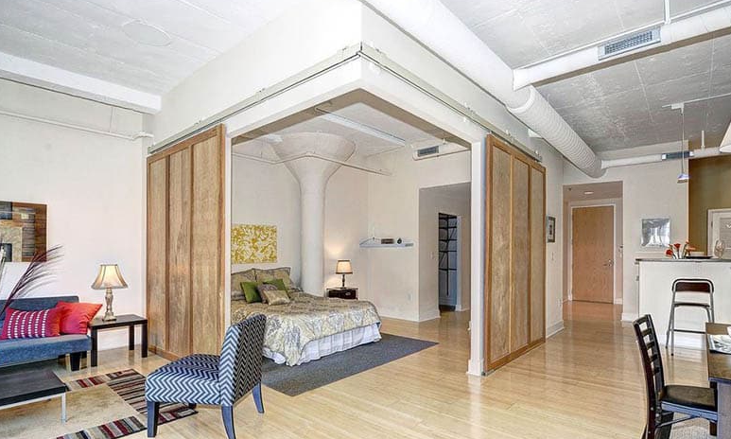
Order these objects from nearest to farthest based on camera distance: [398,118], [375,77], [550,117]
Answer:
[375,77] → [550,117] → [398,118]

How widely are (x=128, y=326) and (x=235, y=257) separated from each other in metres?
1.76

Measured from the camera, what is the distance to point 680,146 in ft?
22.7

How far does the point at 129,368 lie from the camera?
452 centimetres

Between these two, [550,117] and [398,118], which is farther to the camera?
[398,118]

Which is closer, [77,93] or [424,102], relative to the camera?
[424,102]

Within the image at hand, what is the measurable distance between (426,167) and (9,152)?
5928mm

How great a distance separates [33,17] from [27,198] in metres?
2.21

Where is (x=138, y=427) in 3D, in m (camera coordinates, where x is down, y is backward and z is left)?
(1.58, -3.04, 1.73)

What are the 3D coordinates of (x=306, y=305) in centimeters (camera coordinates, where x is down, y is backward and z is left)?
(121, -566, 83)

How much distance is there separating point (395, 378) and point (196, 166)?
10.4 ft

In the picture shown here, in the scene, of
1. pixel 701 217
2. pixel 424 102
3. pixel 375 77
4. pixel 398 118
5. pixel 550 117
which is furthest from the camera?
pixel 701 217

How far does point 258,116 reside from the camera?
3.73m

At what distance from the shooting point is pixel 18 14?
3548 millimetres

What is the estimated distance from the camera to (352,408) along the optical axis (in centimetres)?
339

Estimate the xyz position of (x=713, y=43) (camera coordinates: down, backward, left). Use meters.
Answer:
(-1.57, -3.62, -3.12)

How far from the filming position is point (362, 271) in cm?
821

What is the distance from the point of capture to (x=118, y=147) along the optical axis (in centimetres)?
554

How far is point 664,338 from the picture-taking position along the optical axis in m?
5.69

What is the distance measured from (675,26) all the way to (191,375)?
427 centimetres

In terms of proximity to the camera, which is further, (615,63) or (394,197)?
(394,197)

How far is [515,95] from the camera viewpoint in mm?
3828

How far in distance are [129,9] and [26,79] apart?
2.00 meters
